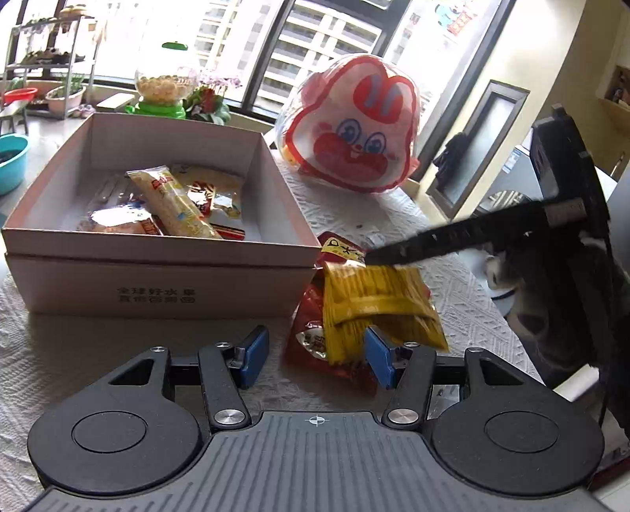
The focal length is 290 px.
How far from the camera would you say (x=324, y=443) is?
0.173ft

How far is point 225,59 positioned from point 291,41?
0.467 metres

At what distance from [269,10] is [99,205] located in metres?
1.938

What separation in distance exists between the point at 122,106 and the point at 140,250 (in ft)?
5.695

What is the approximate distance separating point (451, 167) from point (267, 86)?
1324 millimetres

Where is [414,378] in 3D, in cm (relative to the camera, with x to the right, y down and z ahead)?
(2.9, 3.4, 7.8)

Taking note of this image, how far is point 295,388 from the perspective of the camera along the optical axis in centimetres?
17.0

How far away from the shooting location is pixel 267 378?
168 millimetres

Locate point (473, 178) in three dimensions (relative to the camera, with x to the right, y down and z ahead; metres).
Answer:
(0.905, -0.469, 1.467)

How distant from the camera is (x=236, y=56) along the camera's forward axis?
157.3 centimetres

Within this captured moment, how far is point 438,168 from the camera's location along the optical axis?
5.780 ft

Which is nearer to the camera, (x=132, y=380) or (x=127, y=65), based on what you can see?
(x=132, y=380)

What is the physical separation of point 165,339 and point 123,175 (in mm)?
197

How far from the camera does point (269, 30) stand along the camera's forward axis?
1.416m

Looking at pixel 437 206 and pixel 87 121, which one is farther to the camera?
pixel 437 206

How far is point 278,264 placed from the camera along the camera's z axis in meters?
0.171

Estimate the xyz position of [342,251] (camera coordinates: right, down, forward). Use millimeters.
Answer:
(25, -8, 276)

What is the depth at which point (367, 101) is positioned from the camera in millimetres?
351

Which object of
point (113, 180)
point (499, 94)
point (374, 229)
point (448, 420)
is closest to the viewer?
point (448, 420)

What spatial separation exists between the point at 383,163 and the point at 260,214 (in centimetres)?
22.9

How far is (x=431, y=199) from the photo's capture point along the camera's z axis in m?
1.828

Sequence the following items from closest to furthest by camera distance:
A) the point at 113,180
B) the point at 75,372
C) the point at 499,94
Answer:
the point at 75,372 → the point at 113,180 → the point at 499,94

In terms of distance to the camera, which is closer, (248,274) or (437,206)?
(248,274)
